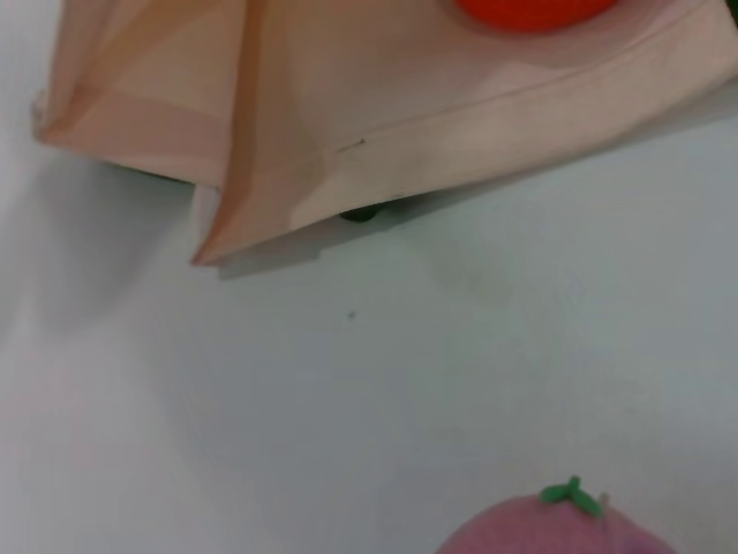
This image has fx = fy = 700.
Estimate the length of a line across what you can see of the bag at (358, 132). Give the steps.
Real size ≈ 18.4 cm
Endpoints: (36, 132), (627, 132)
Size in pixels = 627 - 36 = 591 px
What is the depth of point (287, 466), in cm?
25.7
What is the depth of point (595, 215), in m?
0.232
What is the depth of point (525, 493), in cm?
21.8
